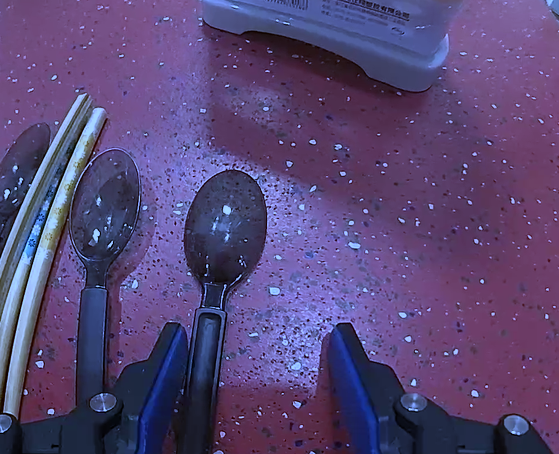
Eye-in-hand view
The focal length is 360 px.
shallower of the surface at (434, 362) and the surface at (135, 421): the surface at (135, 421)
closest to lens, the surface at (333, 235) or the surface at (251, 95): the surface at (333, 235)
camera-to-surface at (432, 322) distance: 13 cm
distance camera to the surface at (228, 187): 14 cm
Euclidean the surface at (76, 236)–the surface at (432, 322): 14 cm
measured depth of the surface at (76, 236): 13 cm
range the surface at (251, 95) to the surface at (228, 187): 6 cm
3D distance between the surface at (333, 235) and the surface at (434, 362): 6 cm
